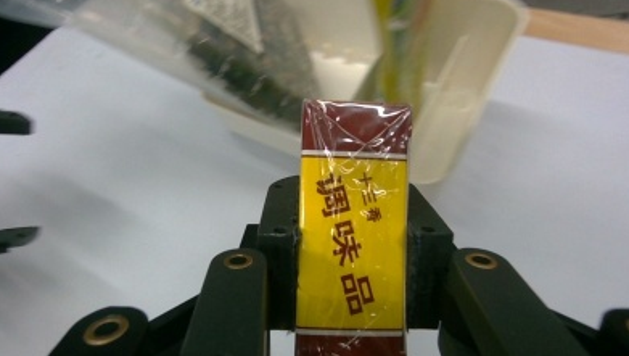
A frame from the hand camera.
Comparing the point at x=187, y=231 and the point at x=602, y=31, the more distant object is the point at x=602, y=31.
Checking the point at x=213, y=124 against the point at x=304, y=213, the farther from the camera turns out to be the point at x=213, y=124.
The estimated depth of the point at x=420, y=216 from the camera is 8.4 cm.
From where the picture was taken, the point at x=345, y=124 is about 8.1 cm away.
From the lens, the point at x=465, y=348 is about 6.5 cm away.
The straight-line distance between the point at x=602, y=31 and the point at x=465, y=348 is 43.1 cm.
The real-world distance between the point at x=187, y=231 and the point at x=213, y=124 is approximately 11.4 cm.
